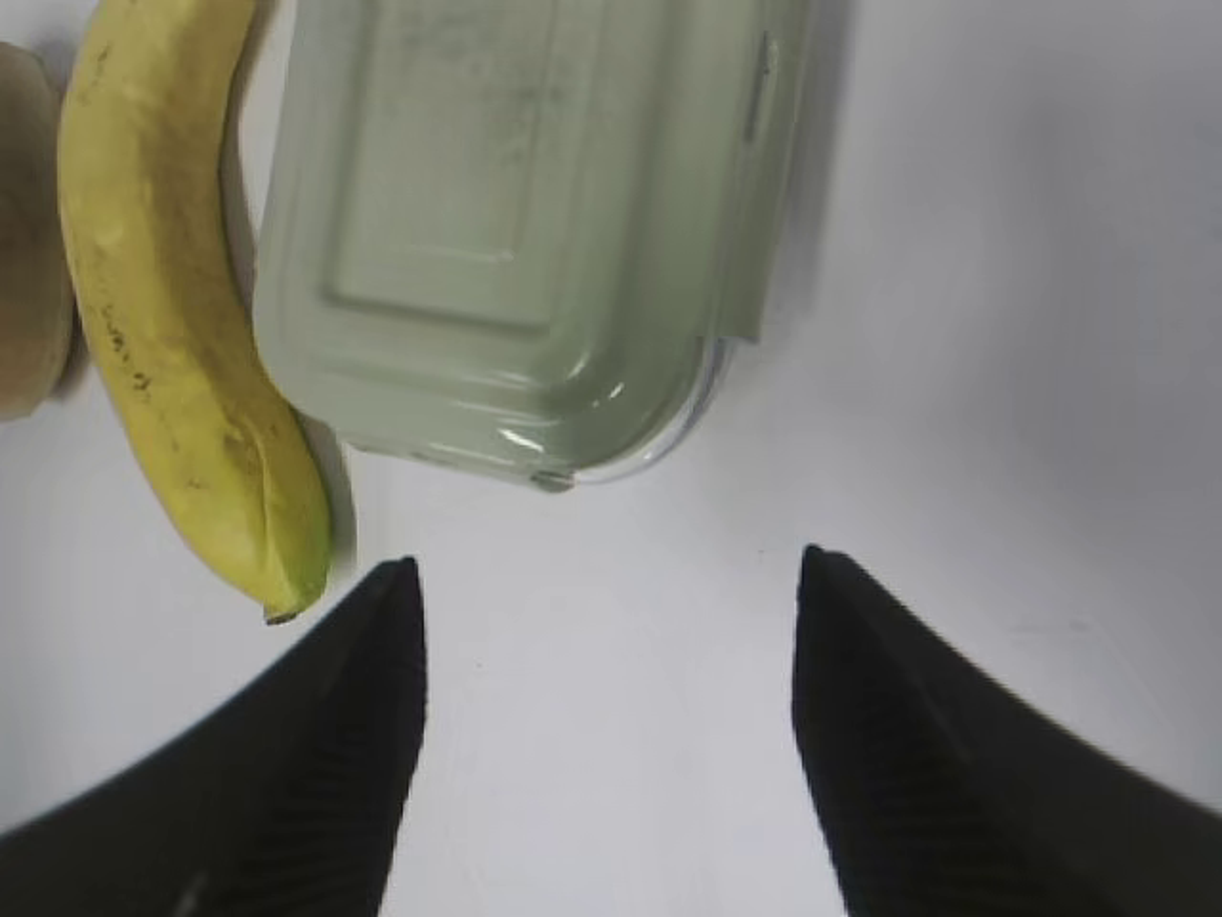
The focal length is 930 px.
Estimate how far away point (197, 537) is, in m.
0.238
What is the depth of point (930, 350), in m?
0.193
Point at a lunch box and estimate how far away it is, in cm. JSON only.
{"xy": [518, 213], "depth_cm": 16.9}
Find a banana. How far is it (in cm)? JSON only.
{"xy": [163, 308], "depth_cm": 24.5}
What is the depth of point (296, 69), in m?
0.197
